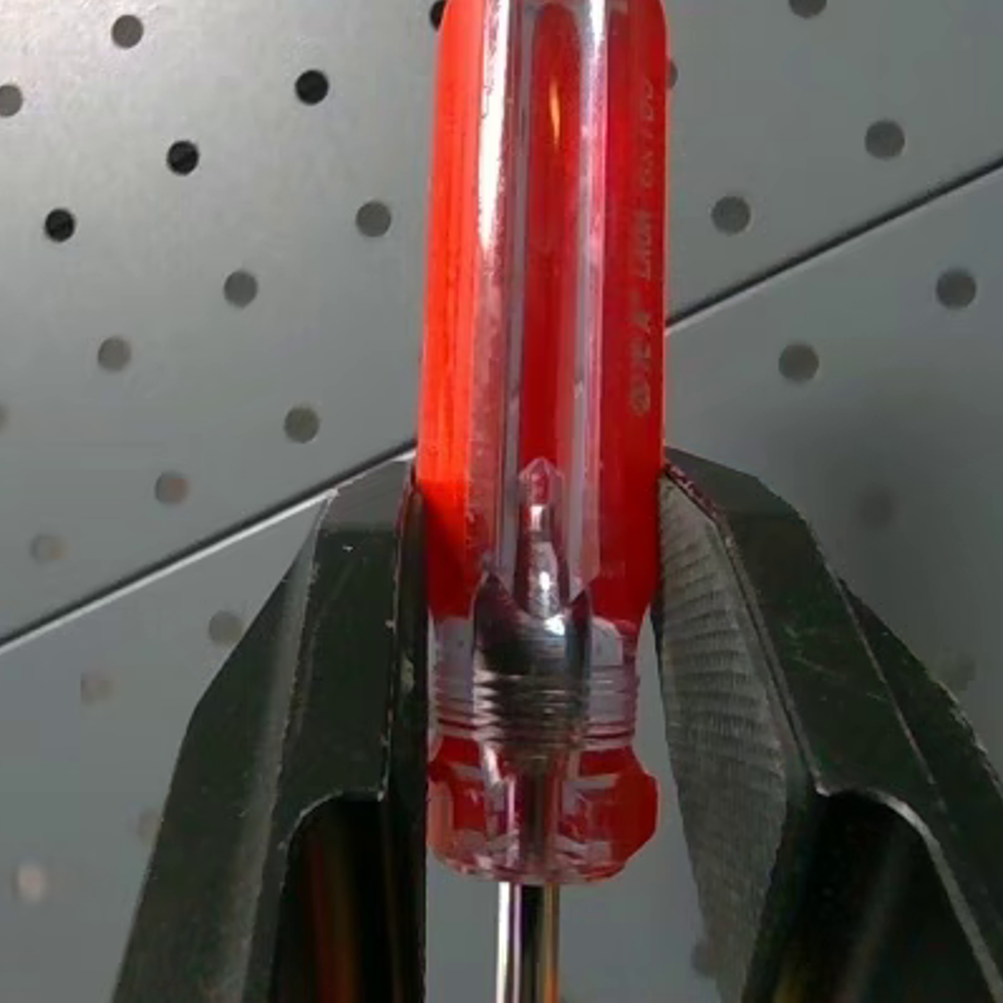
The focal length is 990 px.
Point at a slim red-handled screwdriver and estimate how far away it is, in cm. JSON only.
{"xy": [540, 354], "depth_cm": 9.3}
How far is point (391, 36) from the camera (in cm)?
16.5
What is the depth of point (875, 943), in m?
0.060
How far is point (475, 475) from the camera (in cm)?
9.3
